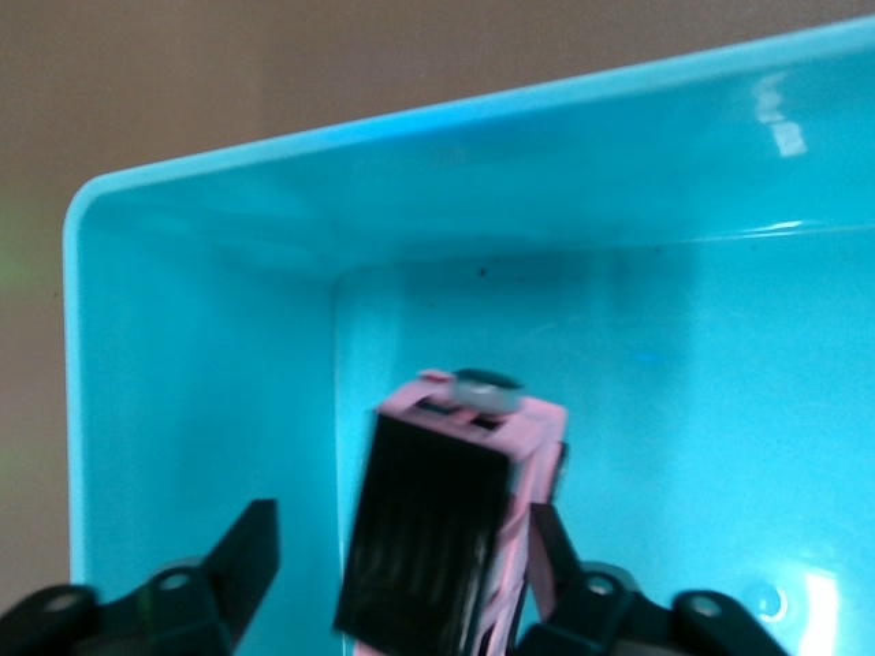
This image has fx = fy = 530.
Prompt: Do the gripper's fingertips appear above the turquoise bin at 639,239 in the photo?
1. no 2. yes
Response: 1.

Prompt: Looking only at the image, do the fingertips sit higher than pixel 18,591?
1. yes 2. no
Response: 1.

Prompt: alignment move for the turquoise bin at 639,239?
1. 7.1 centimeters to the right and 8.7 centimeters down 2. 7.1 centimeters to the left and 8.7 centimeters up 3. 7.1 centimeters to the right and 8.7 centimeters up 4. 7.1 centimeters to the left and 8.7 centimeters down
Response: 3.

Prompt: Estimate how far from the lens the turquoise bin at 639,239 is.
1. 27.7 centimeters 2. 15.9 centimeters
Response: 2.

